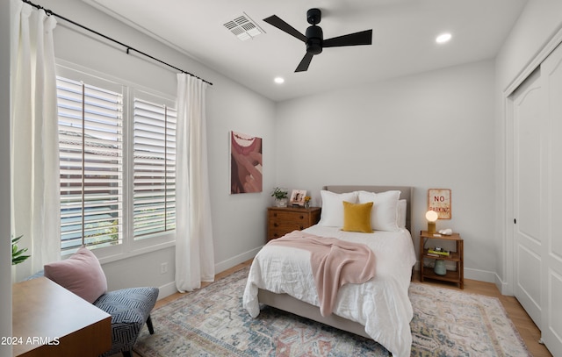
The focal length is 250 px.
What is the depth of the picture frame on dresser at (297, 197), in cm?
439.1
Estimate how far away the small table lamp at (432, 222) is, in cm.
328.5
